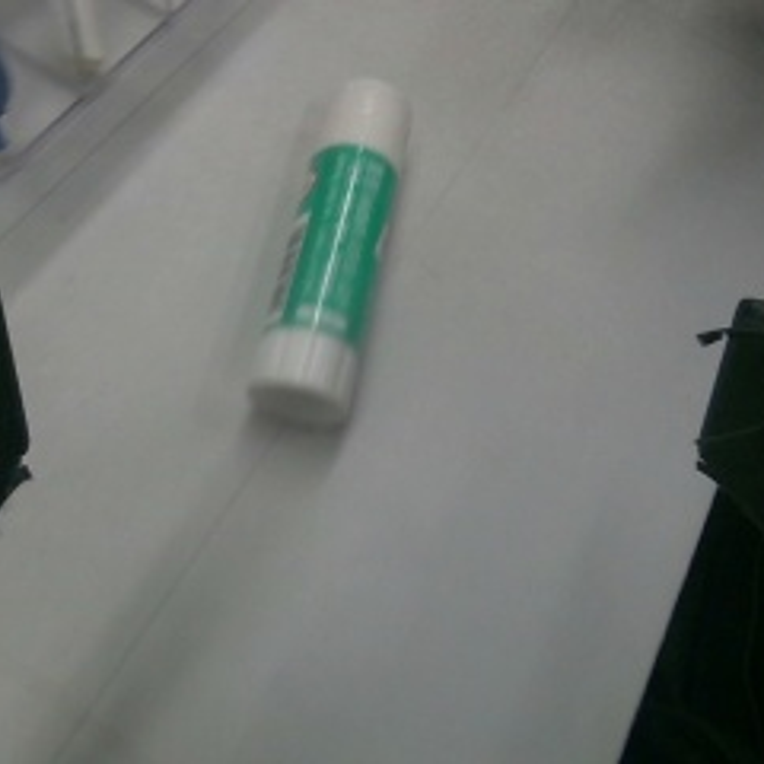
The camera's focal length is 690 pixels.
### Can I get the width of the glue stick at x=326, y=253? No need to be exact.
I'd estimate 1 in.

